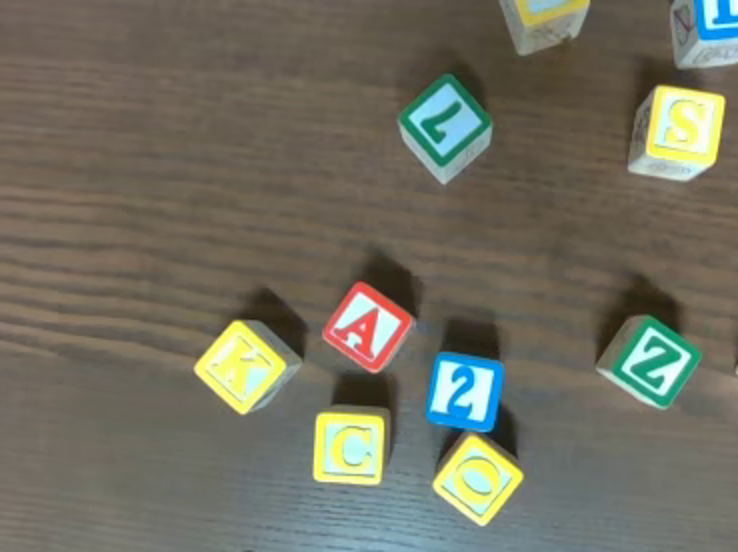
Prompt: Which half of the frame is the worse place to drop a tool that must not touch the green-edged cube seen at (649, 361), left or right?
A: left
B: right
Response: B

Prompt: If the yellow-faced cube seen at (479, 477) and the green-edged cube seen at (649, 361) traded places, would the green-edged cube seen at (649, 361) then be on the right or left of the yellow-faced cube seen at (479, 477) in the photo?
A: right
B: left
Response: B

